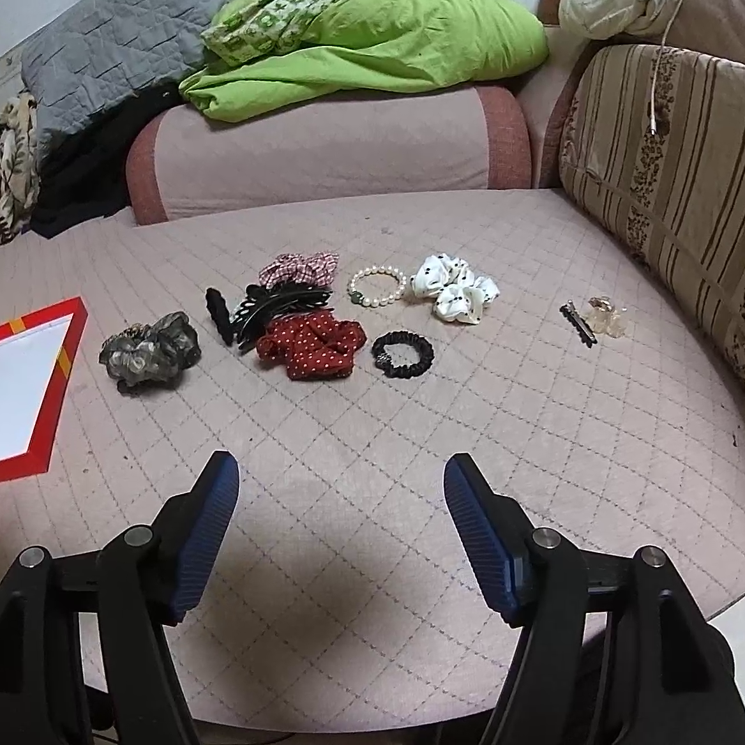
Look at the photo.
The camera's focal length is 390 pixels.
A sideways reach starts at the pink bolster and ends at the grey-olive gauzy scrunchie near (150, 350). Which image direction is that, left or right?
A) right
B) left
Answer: B
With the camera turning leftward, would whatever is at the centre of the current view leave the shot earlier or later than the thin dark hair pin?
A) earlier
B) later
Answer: B
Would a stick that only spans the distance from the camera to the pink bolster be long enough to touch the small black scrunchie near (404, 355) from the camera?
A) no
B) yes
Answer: B
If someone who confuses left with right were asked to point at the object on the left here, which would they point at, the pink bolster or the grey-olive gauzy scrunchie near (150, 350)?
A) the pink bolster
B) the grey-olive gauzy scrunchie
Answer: A
